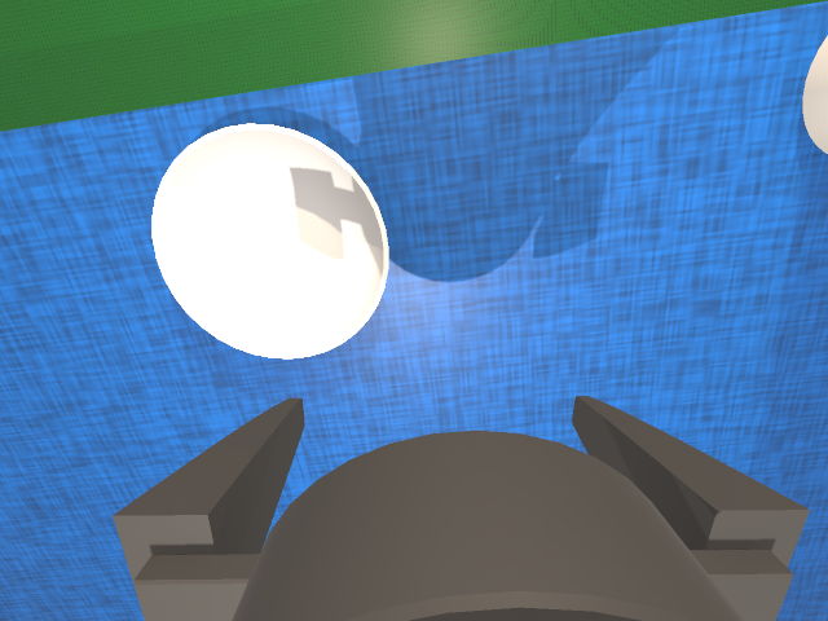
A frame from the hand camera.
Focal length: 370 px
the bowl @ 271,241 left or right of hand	left
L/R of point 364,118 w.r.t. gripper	left
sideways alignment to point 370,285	left by 0.04 m
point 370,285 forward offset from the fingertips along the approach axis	0.11 m
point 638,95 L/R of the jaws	right
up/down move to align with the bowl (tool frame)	up by 0.05 m
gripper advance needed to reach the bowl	0.12 m
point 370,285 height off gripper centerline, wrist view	up by 0.02 m
